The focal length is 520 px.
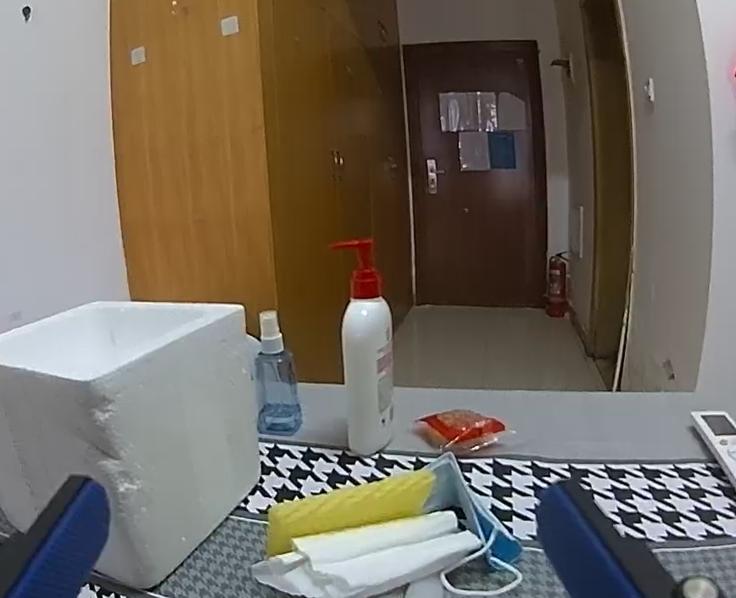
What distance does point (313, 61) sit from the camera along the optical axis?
187.0 cm

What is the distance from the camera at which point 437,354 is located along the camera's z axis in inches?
117.69

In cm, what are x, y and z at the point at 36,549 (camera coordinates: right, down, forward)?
(-5.9, 4.4, 7.1)

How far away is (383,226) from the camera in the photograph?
10.135 ft

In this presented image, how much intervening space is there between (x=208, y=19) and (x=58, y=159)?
645mm

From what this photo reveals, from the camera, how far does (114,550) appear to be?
0.283 m

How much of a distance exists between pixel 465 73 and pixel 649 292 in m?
2.523

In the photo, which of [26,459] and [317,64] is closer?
[26,459]

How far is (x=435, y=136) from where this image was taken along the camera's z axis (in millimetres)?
3786

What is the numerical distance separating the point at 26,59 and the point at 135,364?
1455 mm

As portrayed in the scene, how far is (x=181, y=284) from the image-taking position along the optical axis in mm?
1675

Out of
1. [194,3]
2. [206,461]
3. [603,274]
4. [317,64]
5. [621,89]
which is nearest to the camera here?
[206,461]

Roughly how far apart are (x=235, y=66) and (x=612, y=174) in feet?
6.606

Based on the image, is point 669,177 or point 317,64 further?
point 317,64

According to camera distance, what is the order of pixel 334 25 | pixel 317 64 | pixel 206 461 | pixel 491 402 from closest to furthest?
pixel 206 461, pixel 491 402, pixel 317 64, pixel 334 25

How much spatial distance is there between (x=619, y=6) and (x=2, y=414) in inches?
91.28

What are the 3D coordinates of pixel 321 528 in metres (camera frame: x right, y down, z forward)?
(-0.027, 0.142, 0.299)

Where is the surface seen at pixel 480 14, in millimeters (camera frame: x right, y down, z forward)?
(892, -2168, 3488)

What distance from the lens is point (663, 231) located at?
5.141 feet

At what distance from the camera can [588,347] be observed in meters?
2.866

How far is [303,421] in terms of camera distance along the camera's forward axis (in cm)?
55.9

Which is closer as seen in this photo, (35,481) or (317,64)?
(35,481)

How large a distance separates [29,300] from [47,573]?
1508mm
